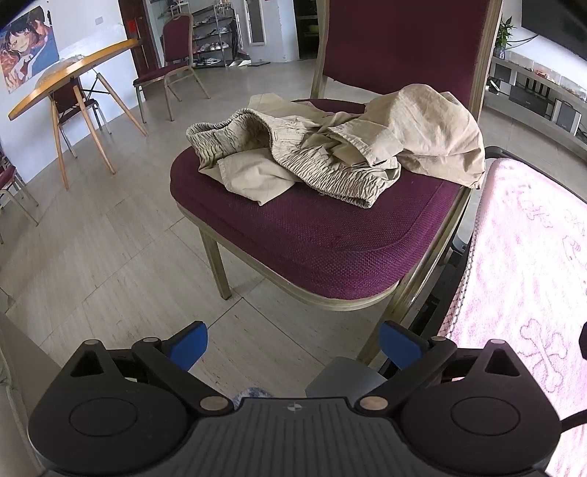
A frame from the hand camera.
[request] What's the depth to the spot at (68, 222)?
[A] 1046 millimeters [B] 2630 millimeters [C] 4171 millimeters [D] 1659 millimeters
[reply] A
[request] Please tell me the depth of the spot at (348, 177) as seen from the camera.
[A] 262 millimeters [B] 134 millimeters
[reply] A
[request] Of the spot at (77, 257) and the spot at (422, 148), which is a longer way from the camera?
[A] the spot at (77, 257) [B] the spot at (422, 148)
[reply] A
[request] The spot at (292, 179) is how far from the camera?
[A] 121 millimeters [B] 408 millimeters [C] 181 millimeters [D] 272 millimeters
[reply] D
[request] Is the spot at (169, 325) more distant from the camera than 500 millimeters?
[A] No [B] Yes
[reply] B
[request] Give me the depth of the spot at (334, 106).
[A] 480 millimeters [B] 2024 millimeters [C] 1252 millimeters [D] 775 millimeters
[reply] A
